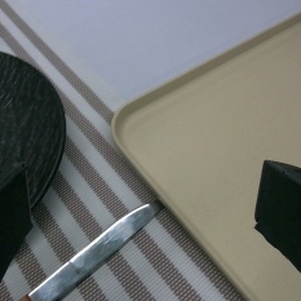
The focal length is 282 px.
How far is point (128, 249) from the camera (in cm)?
18.8
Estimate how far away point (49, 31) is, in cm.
32.0
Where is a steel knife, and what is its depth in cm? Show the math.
Pixel: (97, 253)
Edges: (79, 252), (94, 271)
Size in the image = √((94 − 79)² + (271 − 252)²) = 24 px
True size ≈ 1.6 cm
Depth = focal length × true size ÷ size in the image = 282 × 1.6 ÷ 24 = 18.8 cm
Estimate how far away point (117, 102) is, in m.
0.261
